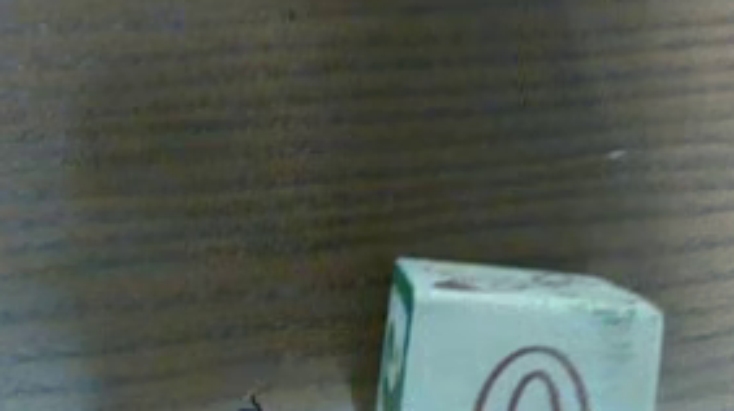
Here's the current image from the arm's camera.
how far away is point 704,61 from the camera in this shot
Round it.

From the viewpoint of this photo, point 704,61 is 0.13 metres away.

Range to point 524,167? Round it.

Point 524,167 is at a depth of 0.13 metres.

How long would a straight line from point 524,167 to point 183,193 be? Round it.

distance from point 524,167 to point 183,193 is roughly 0.05 metres

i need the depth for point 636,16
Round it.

Point 636,16 appears at a camera distance of 0.13 metres.

